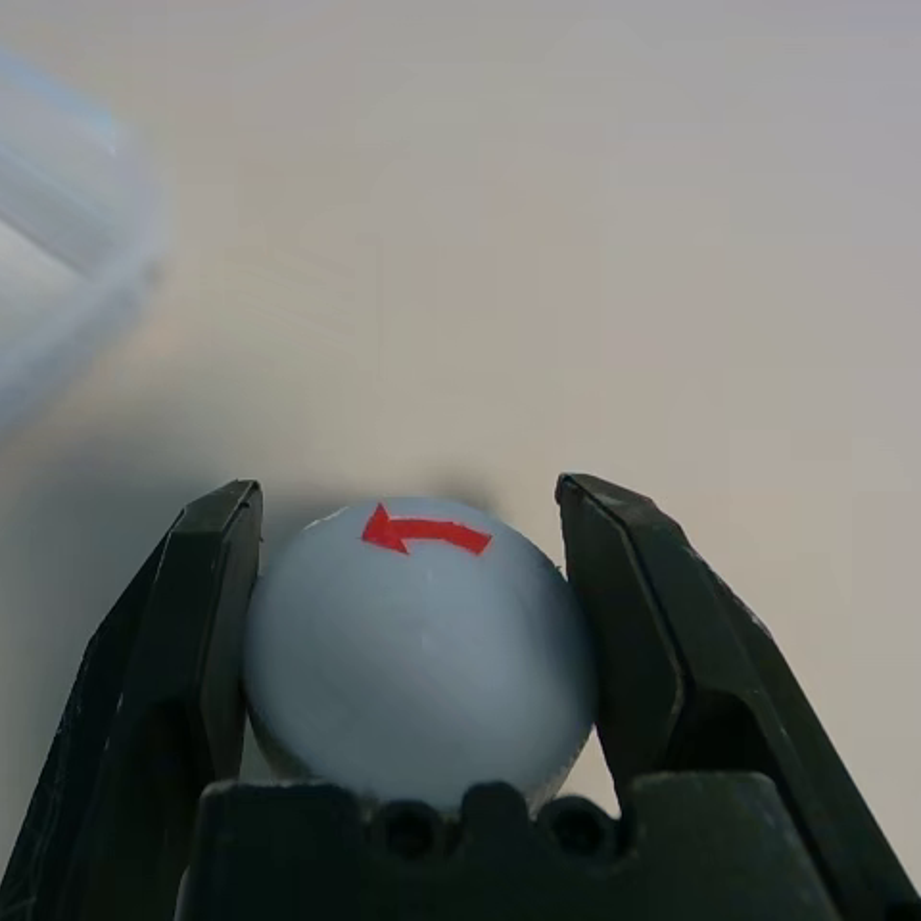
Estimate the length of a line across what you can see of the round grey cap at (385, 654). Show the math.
True size: about 4.8 cm
Opposite edges: (246, 654), (588, 654)
Size in the image = 588 - 246 = 342 px
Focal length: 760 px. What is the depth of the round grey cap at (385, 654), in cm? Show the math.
Distance = focal length * true size / size in the image = 760 * 4.8 / 342 = 10.7 cm
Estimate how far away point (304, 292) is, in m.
0.18
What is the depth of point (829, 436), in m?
0.16
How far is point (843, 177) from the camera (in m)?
0.21
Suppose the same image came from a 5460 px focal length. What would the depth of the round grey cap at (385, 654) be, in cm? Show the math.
Distance = focal length * true size / size in the image = 5460 * 4.8 / 342 = 76.6 cm
